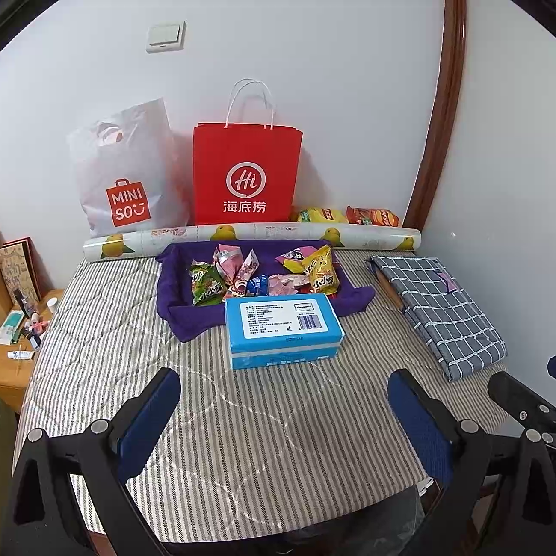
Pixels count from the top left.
in camera coordinates (x right, y down, z forward), what is the position of the printed paper roll? use cm.
Answer:
(14.5, -14.7, 61.2)
